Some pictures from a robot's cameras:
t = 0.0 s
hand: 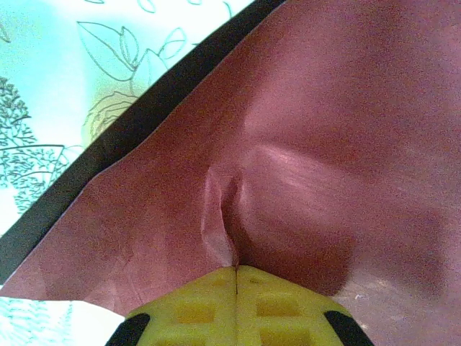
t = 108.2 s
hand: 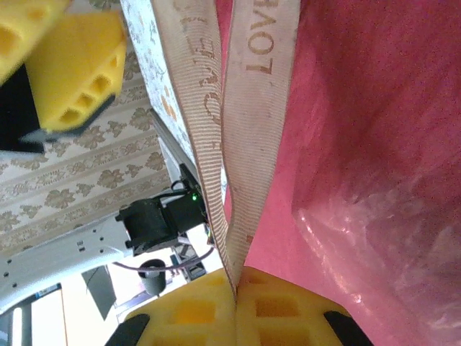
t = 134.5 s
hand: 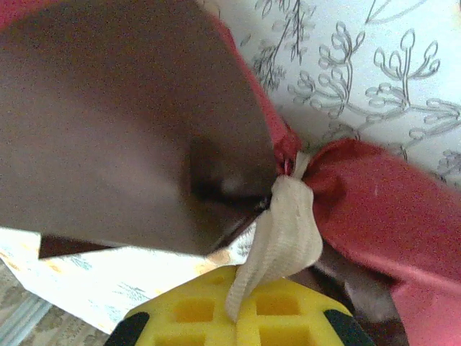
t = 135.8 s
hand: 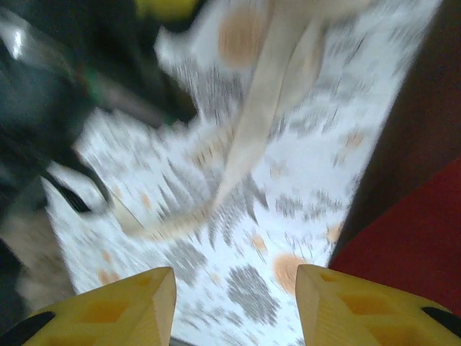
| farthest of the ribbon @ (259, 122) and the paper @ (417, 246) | the ribbon |
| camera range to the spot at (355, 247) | 20 cm |
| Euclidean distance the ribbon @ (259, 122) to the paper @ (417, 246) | 13 cm |
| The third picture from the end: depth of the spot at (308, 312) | 6 cm |
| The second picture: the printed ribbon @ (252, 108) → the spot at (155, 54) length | 39 cm |
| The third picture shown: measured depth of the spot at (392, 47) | 10 cm |
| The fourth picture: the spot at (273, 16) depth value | 19 cm |
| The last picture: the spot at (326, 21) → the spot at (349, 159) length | 9 cm |
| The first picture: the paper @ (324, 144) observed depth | 8 cm |
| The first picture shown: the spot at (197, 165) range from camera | 10 cm |
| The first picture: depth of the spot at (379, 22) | 7 cm |
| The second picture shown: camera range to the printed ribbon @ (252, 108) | 9 cm |
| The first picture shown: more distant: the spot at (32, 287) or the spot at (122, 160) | the spot at (32, 287) |
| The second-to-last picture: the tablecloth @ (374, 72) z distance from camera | 11 cm |
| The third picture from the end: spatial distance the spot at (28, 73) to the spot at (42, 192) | 68 cm |
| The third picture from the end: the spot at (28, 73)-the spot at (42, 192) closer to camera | the spot at (28, 73) |
